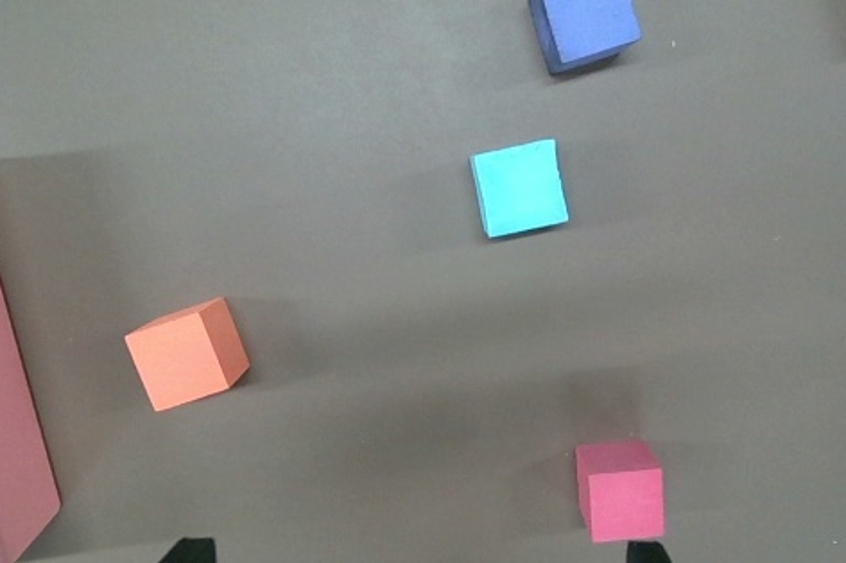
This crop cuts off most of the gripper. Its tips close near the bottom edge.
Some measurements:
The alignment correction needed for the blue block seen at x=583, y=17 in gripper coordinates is 9 cm right and 22 cm up.
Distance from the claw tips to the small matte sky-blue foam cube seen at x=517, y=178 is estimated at 37 cm.
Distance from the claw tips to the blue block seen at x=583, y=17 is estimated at 41 cm.
